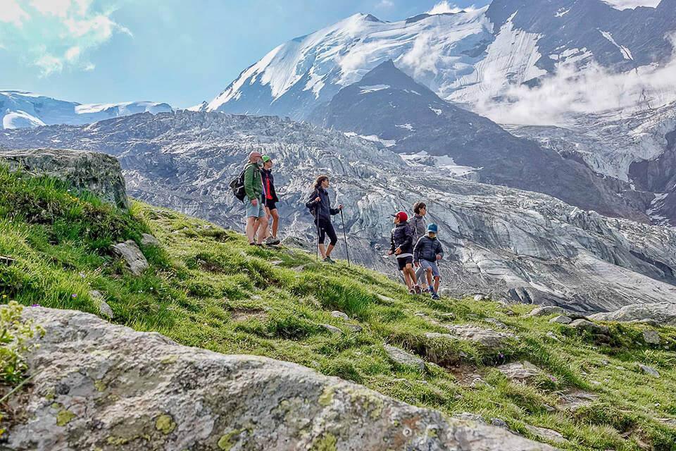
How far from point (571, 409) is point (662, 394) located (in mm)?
4032

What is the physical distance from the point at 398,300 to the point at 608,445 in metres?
6.84

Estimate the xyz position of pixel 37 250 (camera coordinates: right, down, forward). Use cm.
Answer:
(-451, 38, 567)

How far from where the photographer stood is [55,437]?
1936 mm

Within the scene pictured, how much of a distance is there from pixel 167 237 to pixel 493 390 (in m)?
10.3

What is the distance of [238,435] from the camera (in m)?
2.07

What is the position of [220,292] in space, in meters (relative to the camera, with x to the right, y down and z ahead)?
(-2.58, 1.48, 8.30)

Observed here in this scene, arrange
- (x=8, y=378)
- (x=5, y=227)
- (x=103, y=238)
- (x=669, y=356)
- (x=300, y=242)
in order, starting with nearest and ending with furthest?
(x=8, y=378)
(x=5, y=227)
(x=103, y=238)
(x=669, y=356)
(x=300, y=242)

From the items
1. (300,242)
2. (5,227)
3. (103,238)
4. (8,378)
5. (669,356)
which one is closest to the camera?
(8,378)

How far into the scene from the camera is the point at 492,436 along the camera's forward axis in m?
2.05

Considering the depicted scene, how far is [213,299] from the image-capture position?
783cm

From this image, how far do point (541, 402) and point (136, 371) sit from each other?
7383 mm

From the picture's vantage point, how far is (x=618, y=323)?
47.4 ft

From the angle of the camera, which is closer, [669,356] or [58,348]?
[58,348]

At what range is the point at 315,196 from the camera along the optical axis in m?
16.1

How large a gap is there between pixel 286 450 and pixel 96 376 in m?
1.25

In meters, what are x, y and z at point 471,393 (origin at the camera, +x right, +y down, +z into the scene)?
(2.38, 3.00, 6.73)

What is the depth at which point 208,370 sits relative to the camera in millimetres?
2383

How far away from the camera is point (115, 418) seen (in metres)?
2.07

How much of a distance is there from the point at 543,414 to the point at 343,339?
382 cm

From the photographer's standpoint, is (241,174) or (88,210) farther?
(241,174)

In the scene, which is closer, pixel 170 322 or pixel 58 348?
pixel 58 348

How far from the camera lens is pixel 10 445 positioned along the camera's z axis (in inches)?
72.0
